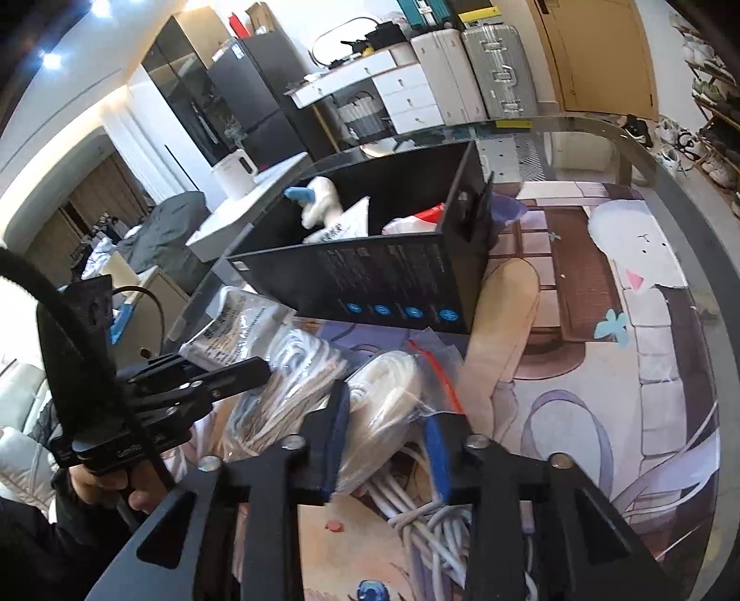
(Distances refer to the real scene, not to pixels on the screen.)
> The spot at (x=358, y=264) from the spot at (x=544, y=471), distance? Roughly is fine.
125 mm
> How far from the camera would you say the spot at (x=265, y=189) is? Roughly is fine.
1046 mm
> Is the spot at (x=358, y=264) nearer to the point the photo was taken from than the spot at (x=544, y=471)? Answer yes or no.
No
> dist the spot at (x=606, y=467) to the spot at (x=243, y=263)? Roughly is fine.
261 mm
> the spot at (x=606, y=467) or the spot at (x=561, y=117) nearer to camera
The spot at (x=606, y=467)
